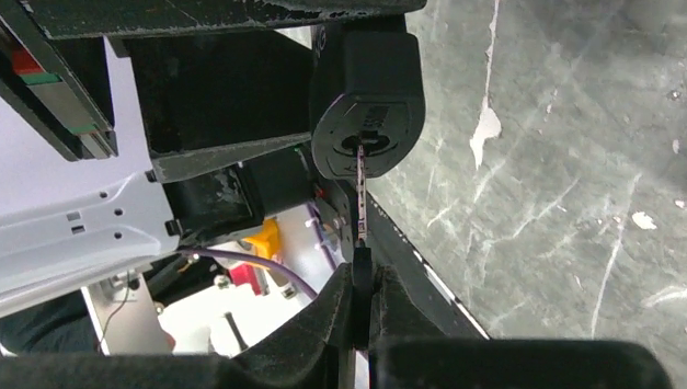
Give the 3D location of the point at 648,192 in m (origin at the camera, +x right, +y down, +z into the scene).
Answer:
(0.097, -0.001, 0.142)

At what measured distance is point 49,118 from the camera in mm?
123

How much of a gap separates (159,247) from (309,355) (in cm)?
35.5

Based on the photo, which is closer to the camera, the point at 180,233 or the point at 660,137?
the point at 660,137

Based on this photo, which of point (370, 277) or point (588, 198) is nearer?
point (370, 277)

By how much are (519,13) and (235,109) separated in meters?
0.11

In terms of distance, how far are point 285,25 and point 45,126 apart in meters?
0.07

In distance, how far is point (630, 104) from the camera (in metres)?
0.14

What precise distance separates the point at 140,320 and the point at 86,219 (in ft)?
2.48

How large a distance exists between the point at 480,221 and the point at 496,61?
0.09m

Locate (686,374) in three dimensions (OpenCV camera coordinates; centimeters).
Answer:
(11.7, 6.1, 14.8)

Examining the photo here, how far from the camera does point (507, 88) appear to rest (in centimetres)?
18.9

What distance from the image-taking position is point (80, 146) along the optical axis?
5.56 inches

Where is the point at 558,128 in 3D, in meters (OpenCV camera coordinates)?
(0.079, -0.024, 0.169)

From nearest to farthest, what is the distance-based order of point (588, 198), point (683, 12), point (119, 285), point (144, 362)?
point (144, 362)
point (683, 12)
point (588, 198)
point (119, 285)

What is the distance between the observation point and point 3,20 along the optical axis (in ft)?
0.30

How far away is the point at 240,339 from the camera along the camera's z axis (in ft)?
10.56

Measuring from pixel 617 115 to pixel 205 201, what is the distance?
0.34 m

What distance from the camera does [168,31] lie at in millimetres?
102

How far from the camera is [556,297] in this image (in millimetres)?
201

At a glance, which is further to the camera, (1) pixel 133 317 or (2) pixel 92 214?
(1) pixel 133 317

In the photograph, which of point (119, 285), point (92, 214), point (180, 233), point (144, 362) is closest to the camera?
point (144, 362)

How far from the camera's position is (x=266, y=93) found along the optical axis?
16.3 centimetres
